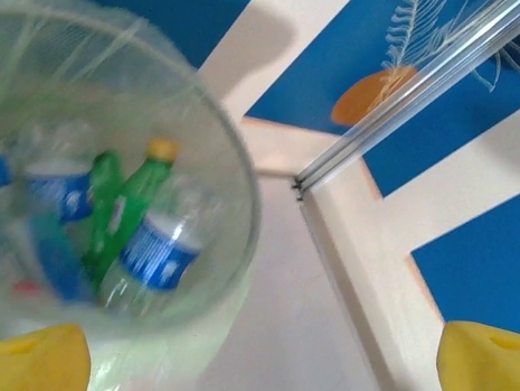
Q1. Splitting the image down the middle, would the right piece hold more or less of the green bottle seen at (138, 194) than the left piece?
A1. less

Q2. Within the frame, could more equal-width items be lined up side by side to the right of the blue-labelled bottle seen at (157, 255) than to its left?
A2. yes

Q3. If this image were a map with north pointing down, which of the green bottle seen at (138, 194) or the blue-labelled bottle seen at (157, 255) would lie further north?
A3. the blue-labelled bottle

